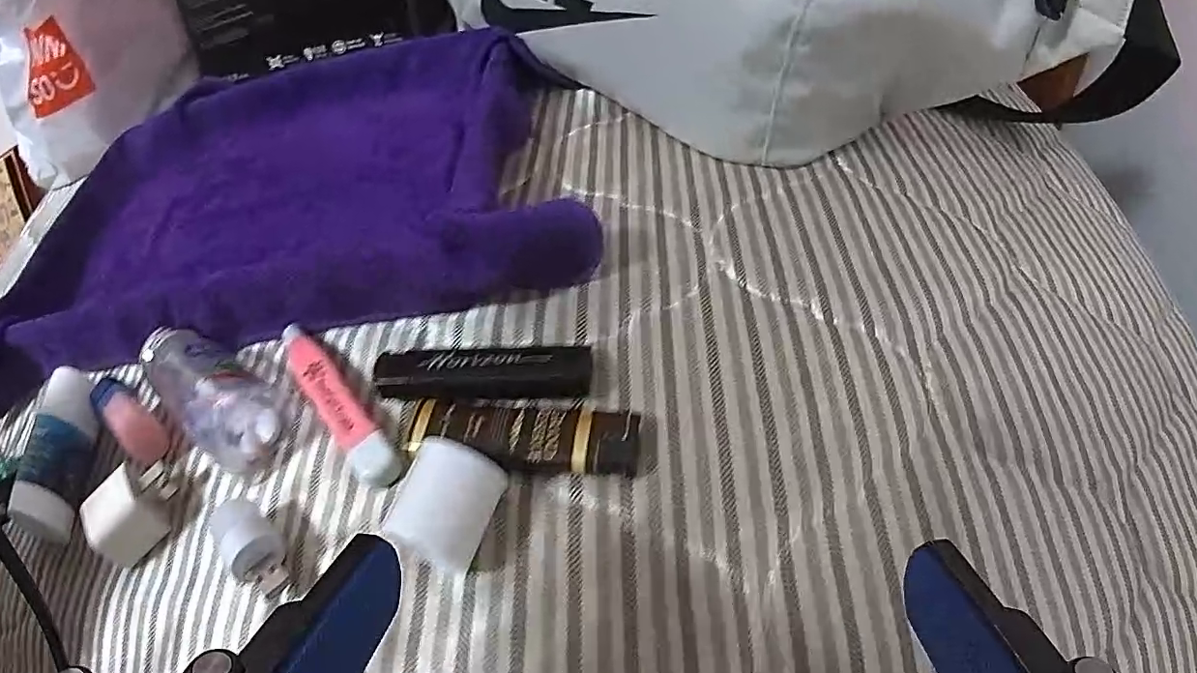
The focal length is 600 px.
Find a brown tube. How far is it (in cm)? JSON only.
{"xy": [524, 439], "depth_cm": 18.5}
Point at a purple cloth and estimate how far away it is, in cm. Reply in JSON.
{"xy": [320, 194], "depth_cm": 27.4}
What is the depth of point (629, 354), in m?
0.22
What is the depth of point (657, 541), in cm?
17.5
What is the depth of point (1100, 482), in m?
0.18
